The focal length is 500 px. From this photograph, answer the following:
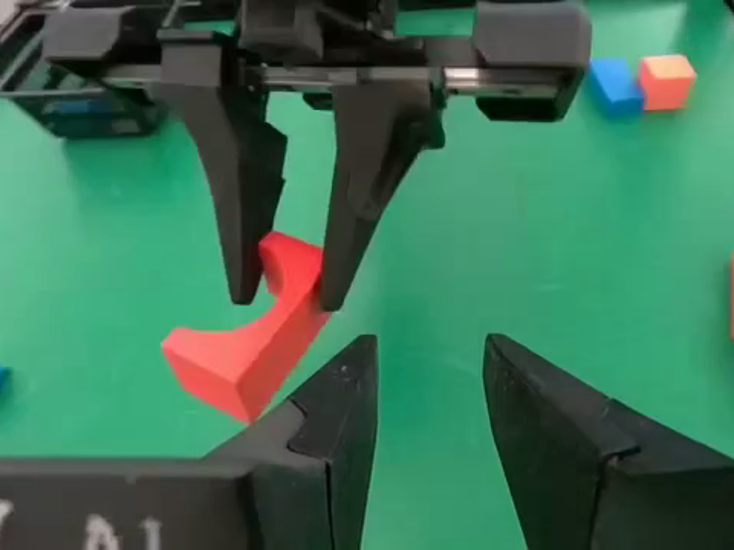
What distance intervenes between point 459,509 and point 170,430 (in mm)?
156

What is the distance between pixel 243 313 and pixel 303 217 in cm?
8.4

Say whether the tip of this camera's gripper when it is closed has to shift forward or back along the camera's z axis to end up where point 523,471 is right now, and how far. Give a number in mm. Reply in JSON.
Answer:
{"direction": "back", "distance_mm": 27}

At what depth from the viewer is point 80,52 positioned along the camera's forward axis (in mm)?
168

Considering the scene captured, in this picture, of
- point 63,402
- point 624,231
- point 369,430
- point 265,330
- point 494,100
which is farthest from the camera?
point 624,231

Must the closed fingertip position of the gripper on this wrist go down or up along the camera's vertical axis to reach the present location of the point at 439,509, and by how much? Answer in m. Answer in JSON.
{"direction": "down", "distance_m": 0.091}

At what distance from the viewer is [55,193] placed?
39.0 centimetres

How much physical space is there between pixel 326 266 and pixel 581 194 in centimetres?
24.1

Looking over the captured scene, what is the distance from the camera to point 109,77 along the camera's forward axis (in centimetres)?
19.2

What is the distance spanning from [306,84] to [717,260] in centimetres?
27.4

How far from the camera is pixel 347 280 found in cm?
17.4

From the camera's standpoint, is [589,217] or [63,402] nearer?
[63,402]

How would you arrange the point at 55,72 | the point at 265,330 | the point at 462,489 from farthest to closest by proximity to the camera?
1. the point at 55,72
2. the point at 462,489
3. the point at 265,330

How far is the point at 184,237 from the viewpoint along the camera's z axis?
351mm

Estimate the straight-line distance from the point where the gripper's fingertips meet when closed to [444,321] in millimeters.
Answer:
185

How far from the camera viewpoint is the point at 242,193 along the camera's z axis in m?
0.17

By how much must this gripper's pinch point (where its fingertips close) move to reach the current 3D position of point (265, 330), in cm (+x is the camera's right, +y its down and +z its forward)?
(-4.7, -0.2, 5.2)

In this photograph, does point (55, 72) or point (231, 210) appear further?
point (55, 72)

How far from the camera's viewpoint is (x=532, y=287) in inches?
11.76

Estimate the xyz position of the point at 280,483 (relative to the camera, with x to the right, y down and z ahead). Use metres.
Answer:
(-0.008, 0.018, 0.044)

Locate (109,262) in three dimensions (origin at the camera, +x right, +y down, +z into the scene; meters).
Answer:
(-0.176, -0.009, 0.343)

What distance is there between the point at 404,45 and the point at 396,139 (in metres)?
0.03

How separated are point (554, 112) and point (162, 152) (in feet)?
1.09

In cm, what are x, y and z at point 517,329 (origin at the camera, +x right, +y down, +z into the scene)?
(8.7, 3.1, 28.3)

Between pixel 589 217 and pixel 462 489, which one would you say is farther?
pixel 589 217

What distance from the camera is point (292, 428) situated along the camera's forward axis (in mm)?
66

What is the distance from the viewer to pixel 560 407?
70 mm
